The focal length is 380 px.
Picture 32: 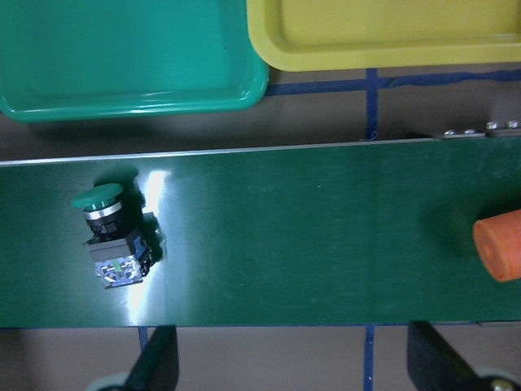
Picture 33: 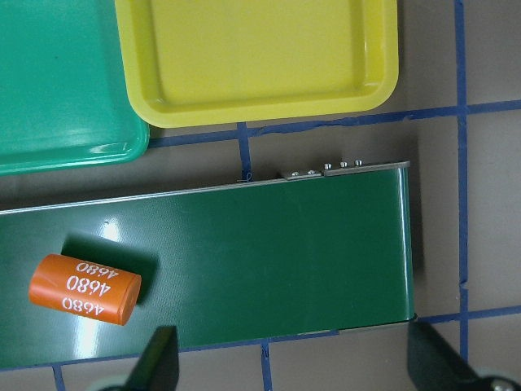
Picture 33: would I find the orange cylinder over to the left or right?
Left.
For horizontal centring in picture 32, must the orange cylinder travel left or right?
Left.
